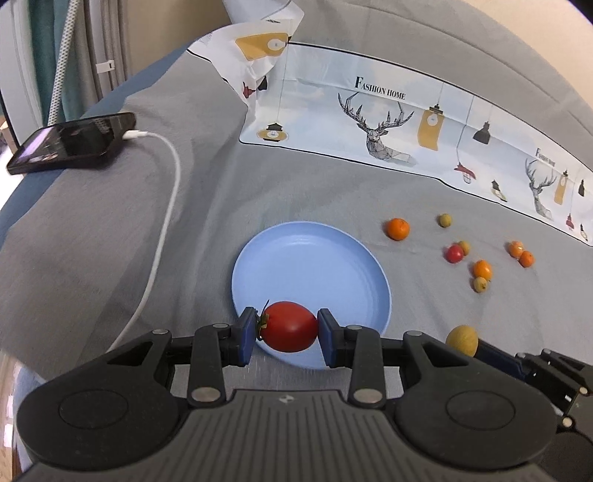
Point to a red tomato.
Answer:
[289,326]

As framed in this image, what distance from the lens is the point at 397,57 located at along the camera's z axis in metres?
0.48

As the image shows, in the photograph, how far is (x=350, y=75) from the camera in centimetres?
52.8

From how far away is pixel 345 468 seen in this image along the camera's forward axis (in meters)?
0.04

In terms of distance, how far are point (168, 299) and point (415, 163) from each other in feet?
1.86

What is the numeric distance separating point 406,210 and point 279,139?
0.940 feet

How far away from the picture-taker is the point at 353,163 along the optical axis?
0.52 meters

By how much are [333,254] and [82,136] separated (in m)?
0.34

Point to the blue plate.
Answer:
[311, 260]

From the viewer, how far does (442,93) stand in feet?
1.72

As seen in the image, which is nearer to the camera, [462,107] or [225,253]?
[225,253]

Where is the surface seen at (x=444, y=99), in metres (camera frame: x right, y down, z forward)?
(0.384, -0.368, 0.531)

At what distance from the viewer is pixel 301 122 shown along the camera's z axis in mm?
578

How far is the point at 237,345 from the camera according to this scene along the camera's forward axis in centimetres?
9.7

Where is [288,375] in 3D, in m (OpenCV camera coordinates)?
(-0.002, 0.138, 0.275)

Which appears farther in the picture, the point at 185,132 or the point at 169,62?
the point at 169,62

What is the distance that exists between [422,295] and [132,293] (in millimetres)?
370

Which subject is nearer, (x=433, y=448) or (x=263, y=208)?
(x=433, y=448)

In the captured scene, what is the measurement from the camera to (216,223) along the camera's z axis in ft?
1.25
